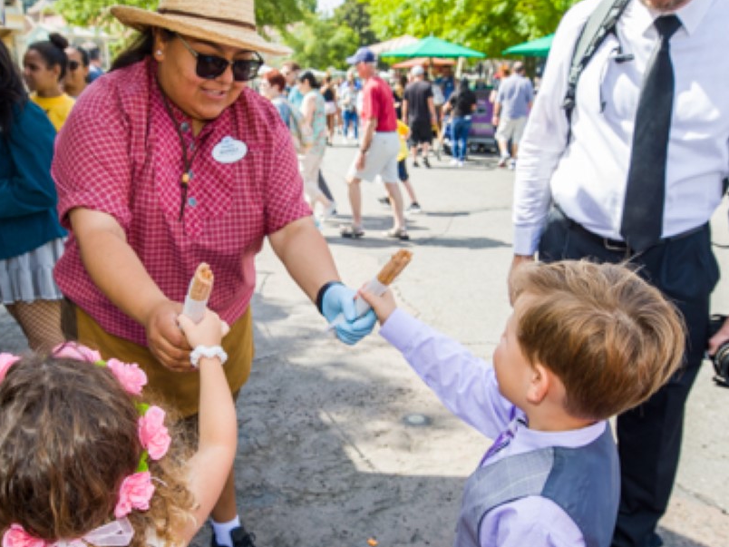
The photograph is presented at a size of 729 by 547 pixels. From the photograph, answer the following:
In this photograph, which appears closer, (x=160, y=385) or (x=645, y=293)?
(x=645, y=293)

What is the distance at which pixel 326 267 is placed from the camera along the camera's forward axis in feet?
7.01

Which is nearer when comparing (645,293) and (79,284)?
(645,293)

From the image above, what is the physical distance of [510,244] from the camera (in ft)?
23.9

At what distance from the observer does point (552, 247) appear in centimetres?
242

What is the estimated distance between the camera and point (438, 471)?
3206 millimetres

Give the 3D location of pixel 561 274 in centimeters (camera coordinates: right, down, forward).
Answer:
(37, 0, 138)

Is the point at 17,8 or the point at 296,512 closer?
the point at 296,512

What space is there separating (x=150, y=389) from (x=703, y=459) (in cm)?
261

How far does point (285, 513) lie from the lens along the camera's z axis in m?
2.88

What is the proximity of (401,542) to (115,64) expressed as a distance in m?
1.99

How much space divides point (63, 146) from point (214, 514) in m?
1.36

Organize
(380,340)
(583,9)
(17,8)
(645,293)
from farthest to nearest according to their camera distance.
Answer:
(17,8) → (380,340) → (583,9) → (645,293)

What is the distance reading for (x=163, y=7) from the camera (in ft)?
6.64

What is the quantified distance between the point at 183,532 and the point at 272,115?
1370mm

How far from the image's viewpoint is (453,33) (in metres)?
17.7

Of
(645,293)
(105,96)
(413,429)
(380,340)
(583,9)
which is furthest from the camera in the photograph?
(380,340)

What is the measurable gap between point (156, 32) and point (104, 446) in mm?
1357

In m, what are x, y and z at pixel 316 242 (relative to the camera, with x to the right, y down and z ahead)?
(-0.15, -0.09, 2.19)

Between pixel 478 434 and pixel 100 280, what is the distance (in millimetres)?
2238

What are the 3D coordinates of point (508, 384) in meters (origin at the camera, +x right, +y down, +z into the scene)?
(0.28, 0.22, 1.39)

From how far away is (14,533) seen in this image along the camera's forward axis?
3.62 feet

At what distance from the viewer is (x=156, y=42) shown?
6.70 ft
